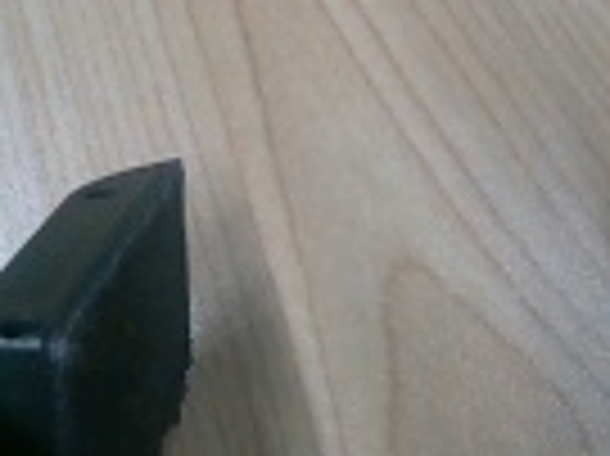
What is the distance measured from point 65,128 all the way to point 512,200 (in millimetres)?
57

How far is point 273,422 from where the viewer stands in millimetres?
107

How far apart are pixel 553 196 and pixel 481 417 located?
0.093ft

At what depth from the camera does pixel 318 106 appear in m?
0.124

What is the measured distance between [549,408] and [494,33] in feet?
0.166

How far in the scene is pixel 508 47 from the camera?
126 millimetres

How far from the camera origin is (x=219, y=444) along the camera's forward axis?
0.106m

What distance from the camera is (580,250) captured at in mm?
112

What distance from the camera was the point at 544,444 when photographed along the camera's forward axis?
10.3 centimetres

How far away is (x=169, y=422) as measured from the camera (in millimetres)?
103

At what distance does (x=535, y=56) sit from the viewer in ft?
0.410

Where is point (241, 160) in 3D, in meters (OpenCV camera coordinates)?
(-0.007, -0.008, 0.122)

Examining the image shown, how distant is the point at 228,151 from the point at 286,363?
29 mm

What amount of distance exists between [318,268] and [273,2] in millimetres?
40

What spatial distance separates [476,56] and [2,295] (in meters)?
0.075

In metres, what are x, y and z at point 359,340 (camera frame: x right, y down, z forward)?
(0.006, 0.012, 0.110)

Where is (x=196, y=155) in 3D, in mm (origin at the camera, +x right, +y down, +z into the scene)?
(-13, -9, 123)

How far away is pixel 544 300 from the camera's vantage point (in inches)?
4.32
